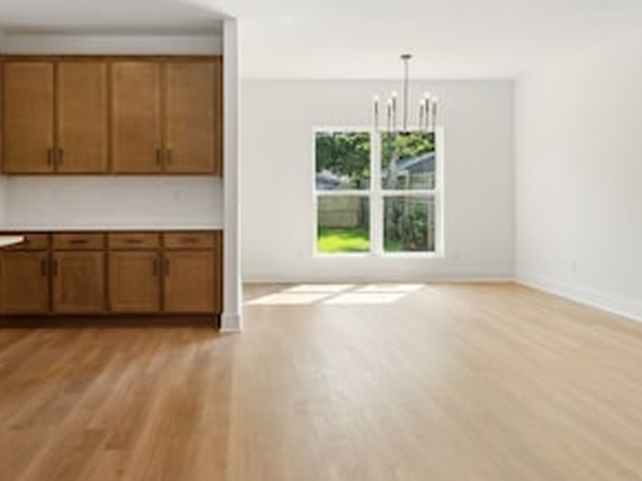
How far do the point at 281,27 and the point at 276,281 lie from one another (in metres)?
3.68

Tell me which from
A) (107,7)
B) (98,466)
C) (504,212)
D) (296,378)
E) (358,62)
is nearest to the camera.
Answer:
(98,466)

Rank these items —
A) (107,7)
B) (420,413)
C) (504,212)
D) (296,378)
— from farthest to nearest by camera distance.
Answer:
(504,212)
(107,7)
(296,378)
(420,413)

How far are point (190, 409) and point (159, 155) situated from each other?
9.50 ft

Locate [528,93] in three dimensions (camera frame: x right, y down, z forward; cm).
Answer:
(256, -186, 849)

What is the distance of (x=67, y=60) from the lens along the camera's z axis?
5.61 metres

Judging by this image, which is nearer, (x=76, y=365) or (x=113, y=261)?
(x=76, y=365)

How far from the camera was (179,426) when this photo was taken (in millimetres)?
3254

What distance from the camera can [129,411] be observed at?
3.47 meters

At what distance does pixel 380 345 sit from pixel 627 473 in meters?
2.41

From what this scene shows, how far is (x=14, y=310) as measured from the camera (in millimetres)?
5481

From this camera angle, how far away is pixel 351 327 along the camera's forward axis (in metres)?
5.79

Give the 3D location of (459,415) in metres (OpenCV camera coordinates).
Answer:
(0.69, 0.89, 3.53)

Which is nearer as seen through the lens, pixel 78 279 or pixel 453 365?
pixel 453 365

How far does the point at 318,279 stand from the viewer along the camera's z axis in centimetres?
863

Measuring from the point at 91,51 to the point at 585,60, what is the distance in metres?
5.03

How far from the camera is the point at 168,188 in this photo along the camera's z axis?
6.14 meters

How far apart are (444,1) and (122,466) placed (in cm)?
402

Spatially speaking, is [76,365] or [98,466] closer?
[98,466]

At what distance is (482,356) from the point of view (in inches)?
190

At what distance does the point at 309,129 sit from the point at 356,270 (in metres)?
1.94

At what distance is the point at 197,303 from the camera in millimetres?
5707

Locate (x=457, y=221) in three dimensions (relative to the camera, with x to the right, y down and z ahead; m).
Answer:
(1.74, -0.27, 8.87)
